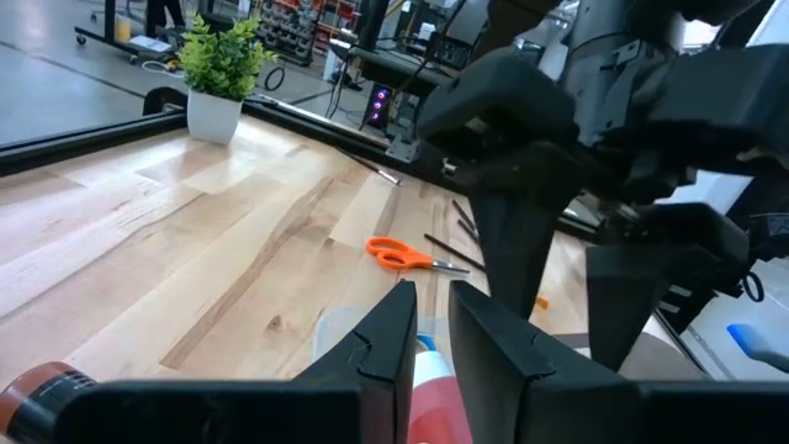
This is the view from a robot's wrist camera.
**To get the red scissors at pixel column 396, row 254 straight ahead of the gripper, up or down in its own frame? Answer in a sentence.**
Move down.

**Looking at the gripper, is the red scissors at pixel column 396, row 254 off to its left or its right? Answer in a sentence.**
The answer is left.

